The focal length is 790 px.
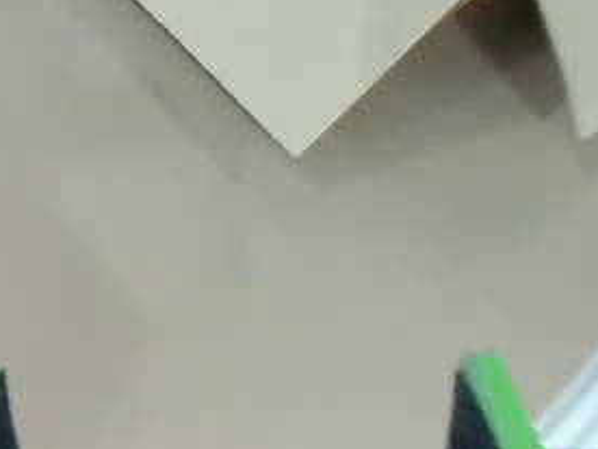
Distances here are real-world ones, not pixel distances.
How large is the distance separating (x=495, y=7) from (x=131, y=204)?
23.0 cm

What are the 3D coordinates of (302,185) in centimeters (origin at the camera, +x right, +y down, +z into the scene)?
(0.2, -2.0, 40.9)

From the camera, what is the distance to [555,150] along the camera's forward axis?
16.96 inches

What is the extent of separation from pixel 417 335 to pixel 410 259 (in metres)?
0.041

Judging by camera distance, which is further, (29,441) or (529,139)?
(529,139)

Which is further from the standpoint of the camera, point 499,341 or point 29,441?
point 499,341

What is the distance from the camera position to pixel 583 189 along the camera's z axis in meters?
0.434

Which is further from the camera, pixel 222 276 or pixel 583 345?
pixel 583 345

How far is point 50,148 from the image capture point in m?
0.389

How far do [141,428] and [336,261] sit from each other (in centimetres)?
13.4

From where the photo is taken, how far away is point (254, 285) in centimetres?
40.5

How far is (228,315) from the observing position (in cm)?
40.3

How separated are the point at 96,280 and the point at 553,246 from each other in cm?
25.1

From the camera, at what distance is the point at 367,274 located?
41.4cm

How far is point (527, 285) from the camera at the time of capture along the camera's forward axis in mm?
428

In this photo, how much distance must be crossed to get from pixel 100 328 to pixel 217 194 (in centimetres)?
9.2

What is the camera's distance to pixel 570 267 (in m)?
0.432

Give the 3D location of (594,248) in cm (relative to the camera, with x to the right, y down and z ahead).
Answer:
(17.2, 1.6, 43.4)

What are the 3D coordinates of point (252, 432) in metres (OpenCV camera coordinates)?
(-0.023, 0.110, 0.405)

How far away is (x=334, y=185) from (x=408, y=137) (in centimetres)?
4.8

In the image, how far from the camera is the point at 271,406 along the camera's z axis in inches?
16.00
